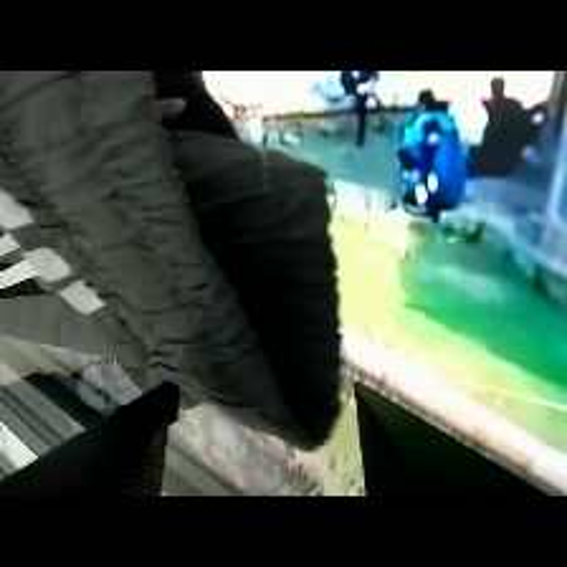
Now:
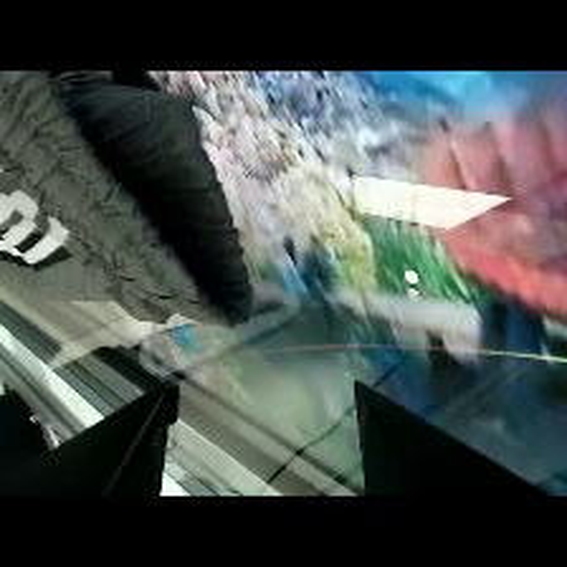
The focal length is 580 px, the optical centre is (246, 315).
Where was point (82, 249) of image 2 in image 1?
[113, 324]
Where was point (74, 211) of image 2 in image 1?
[132, 291]
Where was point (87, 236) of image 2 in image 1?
[132, 316]
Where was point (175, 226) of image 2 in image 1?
[270, 327]
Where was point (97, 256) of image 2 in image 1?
[132, 336]
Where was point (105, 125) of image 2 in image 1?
[201, 194]
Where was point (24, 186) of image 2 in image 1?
[62, 246]
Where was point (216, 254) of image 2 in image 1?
[312, 364]
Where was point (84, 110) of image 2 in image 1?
[178, 172]
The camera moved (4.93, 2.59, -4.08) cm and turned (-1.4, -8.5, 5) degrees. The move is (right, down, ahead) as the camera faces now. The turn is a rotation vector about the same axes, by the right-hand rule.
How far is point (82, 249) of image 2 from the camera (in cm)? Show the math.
In image 1: (113, 324)
Lens distortion: small
Without the rotation = (113, 324) rotated by (1.4, 8.5, -5) degrees = (202, 317)
Shift in x = 202 - 82 = 120 px
Pixels from centre = 202 - 246 = -44 px
Depth = (focal length · move right - pixels from centre · move ahead) / shift = (580 · 4.93 - (-44) · (-4.08)) / 120 = (2859.4 - 179.52) / 120 = 2679.88 / 120 = 22.3 cm
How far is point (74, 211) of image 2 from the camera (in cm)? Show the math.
In image 1: (132, 291)
Lens distortion: small
Without the rotation = (132, 291) rotated by (1.4, 8.5, -5) degrees = (217, 283)
Shift in x = 217 - 74 = 143 px
Pixels from centre = 217 - 246 = -29 px
Depth = (focal length · move right - pixels from centre · move ahead) / shift = (580 · 4.93 - (-29) · (-4.08)) / 143 = (2859.4 - 118.32) / 143 = 2741.08 / 143 = 19.2 cm
